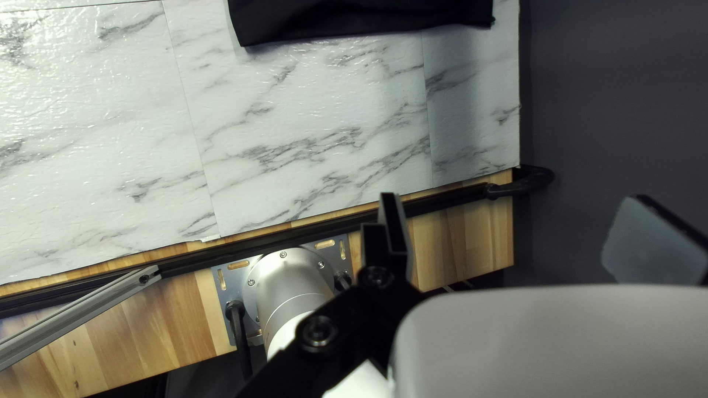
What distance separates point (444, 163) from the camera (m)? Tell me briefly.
The camera depth at point (444, 163) is 0.566 meters.
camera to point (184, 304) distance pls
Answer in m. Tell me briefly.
Measured from the camera, point (184, 304) is 0.506 meters away.
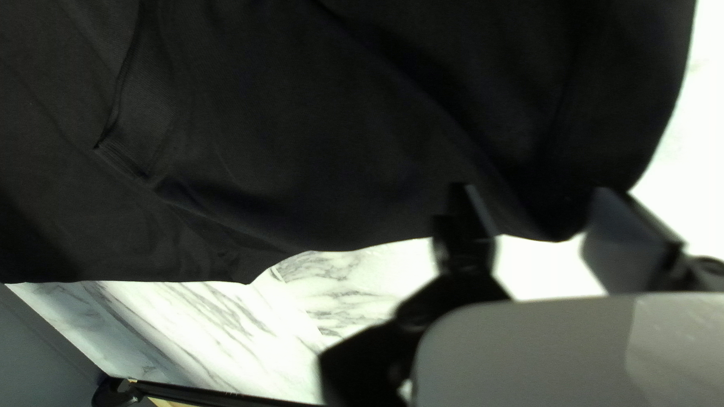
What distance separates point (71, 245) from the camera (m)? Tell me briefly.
The camera depth at point (71, 245) is 0.380 meters.
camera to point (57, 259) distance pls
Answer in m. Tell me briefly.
Measured from the camera, point (57, 259) is 0.406 meters away.
